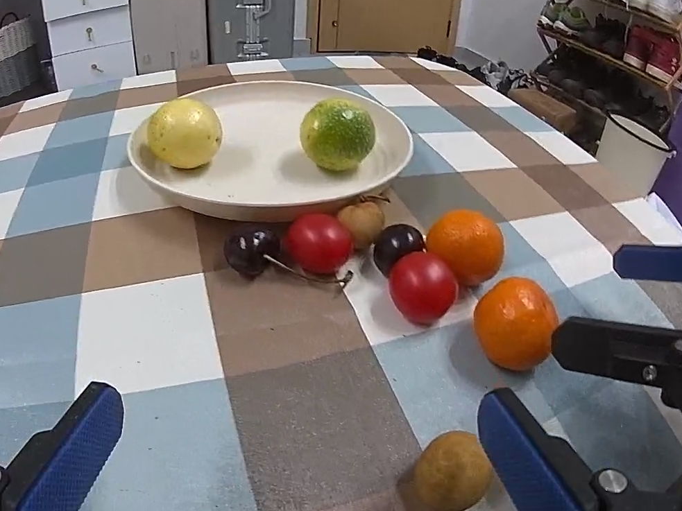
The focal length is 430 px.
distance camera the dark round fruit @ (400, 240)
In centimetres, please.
20.3 cm
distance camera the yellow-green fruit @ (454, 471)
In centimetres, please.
11.6 cm
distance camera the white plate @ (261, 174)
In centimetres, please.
28.1 cm
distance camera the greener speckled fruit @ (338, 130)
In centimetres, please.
25.2 cm
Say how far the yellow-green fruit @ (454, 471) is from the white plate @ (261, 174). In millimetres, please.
220 mm
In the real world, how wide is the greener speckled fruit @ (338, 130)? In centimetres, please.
4.7 cm
